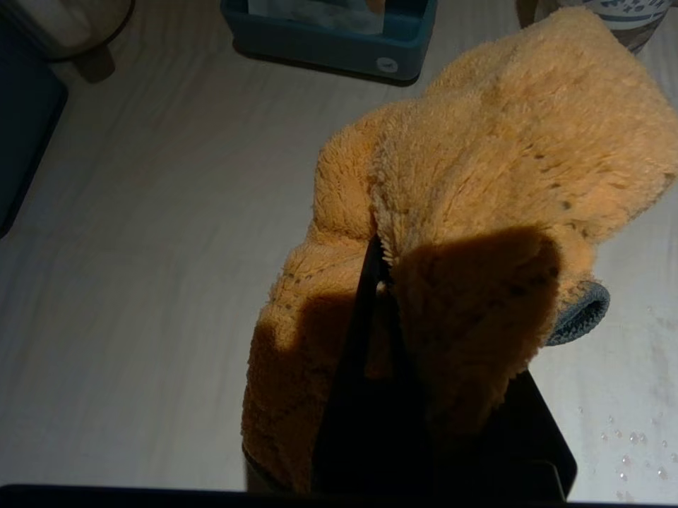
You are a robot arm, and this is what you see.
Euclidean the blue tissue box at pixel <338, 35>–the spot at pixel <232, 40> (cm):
9
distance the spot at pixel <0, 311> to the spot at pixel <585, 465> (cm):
31
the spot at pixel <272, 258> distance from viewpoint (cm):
25
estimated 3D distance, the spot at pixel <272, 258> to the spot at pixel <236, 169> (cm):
6
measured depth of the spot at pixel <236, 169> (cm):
27
